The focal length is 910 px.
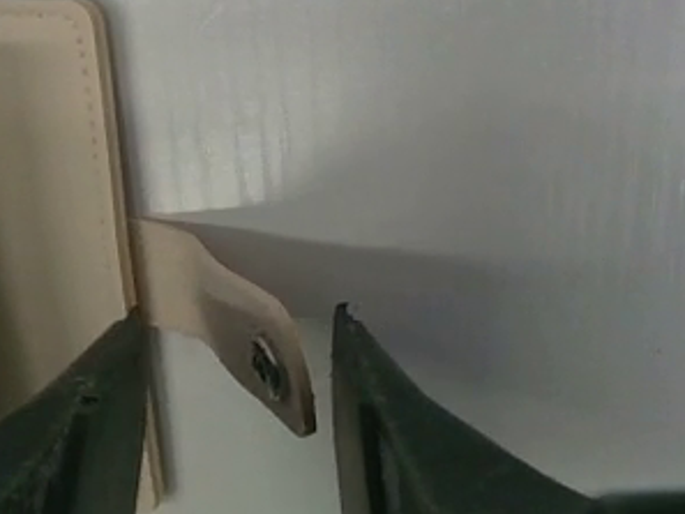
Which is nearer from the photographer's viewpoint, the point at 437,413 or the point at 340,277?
the point at 437,413

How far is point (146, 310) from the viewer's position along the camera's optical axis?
171 millimetres

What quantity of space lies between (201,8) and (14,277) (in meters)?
0.070

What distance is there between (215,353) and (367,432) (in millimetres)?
69

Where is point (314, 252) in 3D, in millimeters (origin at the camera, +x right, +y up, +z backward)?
(-5, 1, -155)

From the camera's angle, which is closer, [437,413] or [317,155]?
[437,413]

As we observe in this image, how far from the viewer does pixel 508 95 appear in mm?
136

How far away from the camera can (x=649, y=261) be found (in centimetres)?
13.8

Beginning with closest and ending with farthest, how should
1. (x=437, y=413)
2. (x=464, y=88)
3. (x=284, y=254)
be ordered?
(x=437, y=413) < (x=464, y=88) < (x=284, y=254)

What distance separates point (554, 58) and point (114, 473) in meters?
0.084

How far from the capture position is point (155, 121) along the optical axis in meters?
0.156

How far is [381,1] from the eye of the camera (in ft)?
0.447

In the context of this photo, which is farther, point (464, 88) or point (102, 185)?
point (102, 185)

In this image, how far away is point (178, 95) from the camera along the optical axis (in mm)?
153

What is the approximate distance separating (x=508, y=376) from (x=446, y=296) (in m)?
0.017

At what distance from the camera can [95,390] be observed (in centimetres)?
11.0

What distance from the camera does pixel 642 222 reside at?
136mm

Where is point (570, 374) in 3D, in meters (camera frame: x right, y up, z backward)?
(0.036, -0.019, -0.149)

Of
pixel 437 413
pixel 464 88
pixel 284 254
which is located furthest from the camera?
pixel 284 254

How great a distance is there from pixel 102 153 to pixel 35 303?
3.8 centimetres

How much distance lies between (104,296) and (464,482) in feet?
0.345

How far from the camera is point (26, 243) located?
17.3 centimetres

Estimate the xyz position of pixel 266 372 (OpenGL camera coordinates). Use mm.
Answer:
(-12, -17, -138)
